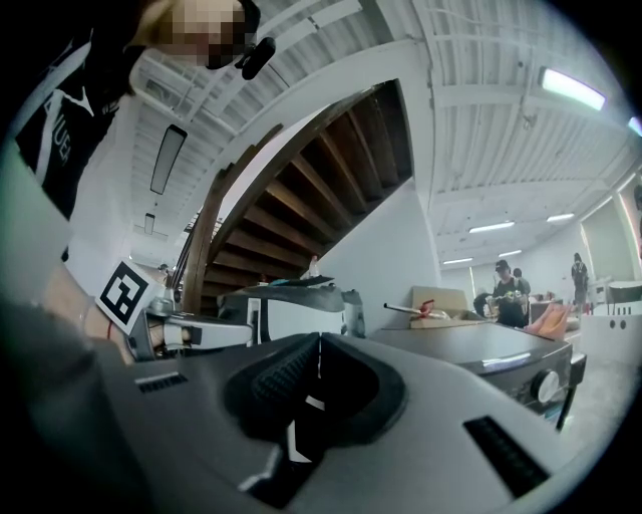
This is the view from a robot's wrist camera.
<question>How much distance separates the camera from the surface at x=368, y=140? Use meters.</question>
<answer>1.16</answer>
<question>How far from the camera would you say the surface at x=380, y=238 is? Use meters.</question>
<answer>1.77</answer>
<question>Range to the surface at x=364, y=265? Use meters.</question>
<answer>1.79</answer>
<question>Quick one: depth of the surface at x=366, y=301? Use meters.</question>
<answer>1.69</answer>
